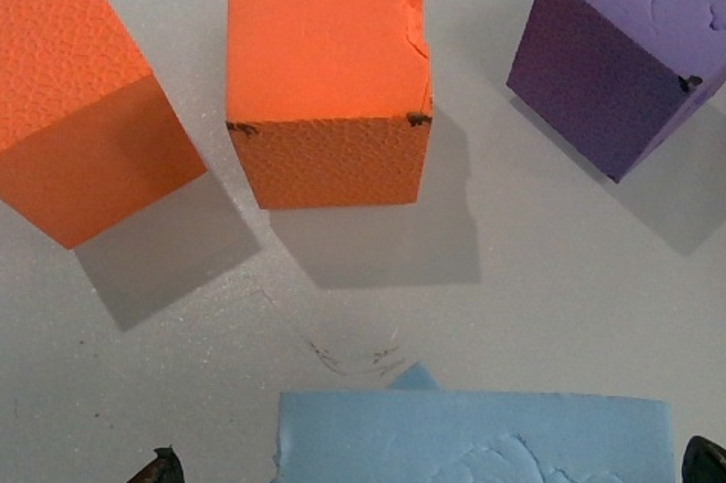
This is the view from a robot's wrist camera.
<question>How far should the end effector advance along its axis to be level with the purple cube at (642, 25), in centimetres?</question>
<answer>About 12.2 centimetres.</answer>
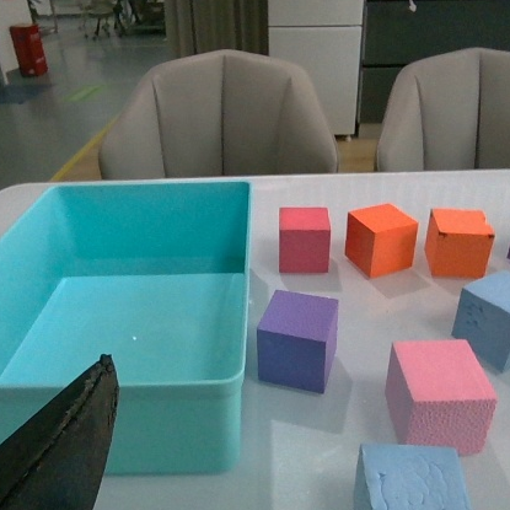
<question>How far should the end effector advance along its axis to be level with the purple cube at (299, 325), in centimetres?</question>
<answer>About 24.2 centimetres.</answer>
